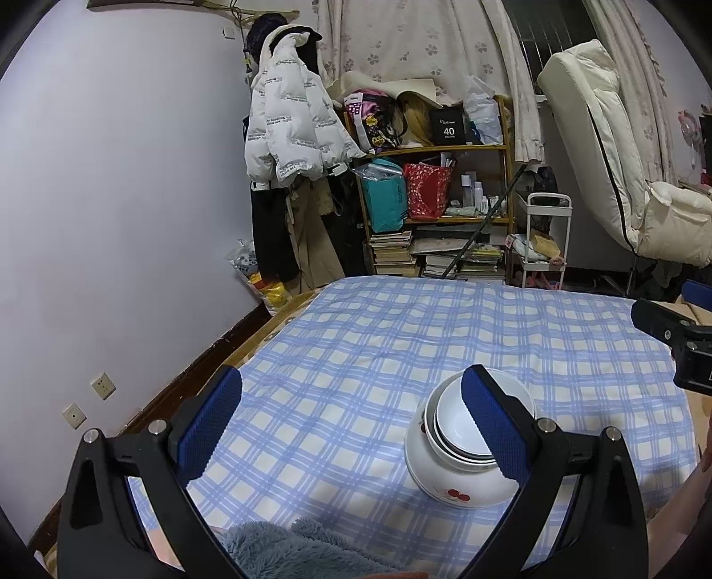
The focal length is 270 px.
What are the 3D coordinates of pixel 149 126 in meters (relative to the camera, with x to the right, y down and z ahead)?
(-0.865, -0.697, 0.773)

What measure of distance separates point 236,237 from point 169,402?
2.834 feet

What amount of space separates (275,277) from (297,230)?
0.795ft

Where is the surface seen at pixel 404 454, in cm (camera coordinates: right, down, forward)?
(6.4, 20.1, 28.8)

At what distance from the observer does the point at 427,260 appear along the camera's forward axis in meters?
1.260

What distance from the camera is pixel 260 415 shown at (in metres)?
0.388

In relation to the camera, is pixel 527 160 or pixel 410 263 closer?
pixel 527 160

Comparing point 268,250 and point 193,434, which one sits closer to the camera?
point 193,434

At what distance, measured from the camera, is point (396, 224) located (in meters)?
1.188

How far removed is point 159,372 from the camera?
3.122 feet

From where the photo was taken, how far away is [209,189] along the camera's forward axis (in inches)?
43.66

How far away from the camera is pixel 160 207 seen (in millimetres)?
916

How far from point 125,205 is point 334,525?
1.199m

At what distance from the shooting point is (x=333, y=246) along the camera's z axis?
4.225ft

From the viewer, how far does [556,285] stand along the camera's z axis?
3.830ft

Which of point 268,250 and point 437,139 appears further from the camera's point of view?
point 268,250

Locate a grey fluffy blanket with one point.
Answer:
(285, 552)

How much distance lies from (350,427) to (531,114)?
3.982 feet
